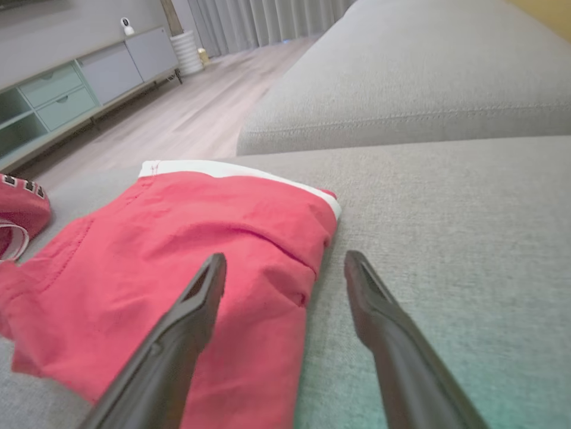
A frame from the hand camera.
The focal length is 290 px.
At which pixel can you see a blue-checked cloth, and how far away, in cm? I don't see a blue-checked cloth.
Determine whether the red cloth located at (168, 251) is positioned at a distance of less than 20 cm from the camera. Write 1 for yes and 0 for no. 1
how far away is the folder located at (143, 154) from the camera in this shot I can't tell, because I don't see any folder.
